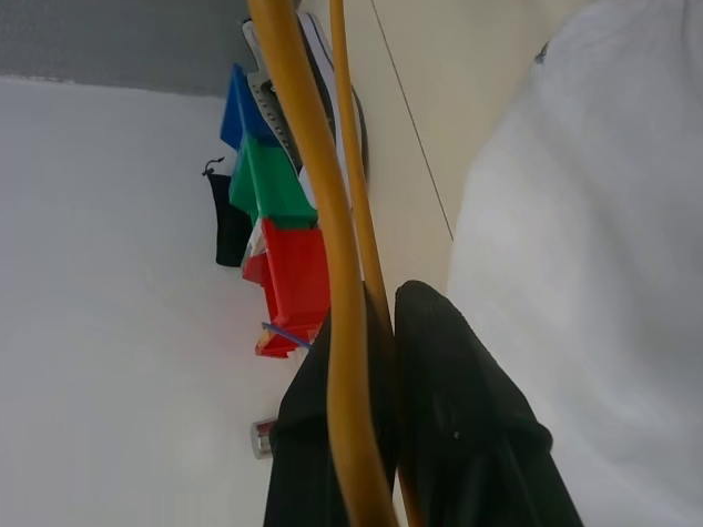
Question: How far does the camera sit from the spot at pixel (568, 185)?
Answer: 20.6 centimetres

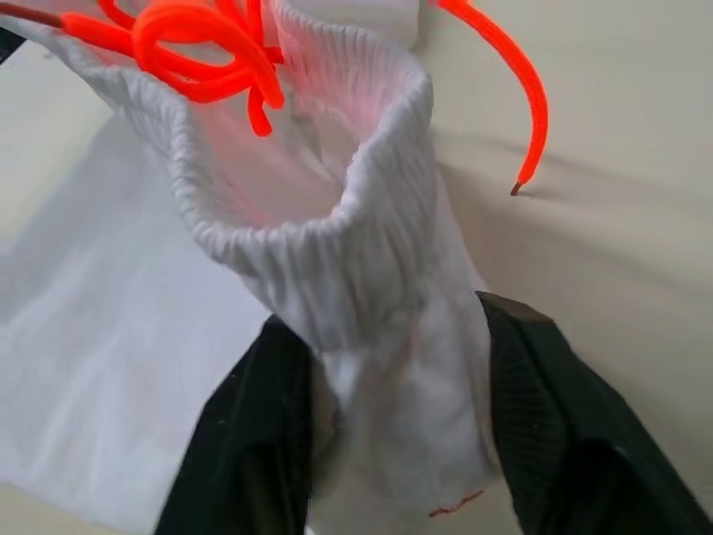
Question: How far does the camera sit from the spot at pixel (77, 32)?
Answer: 7.9 centimetres

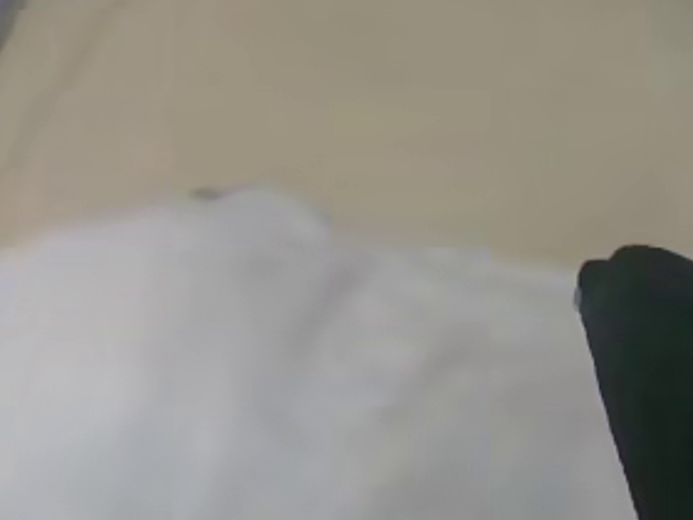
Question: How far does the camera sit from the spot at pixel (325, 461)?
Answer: 23.0 centimetres

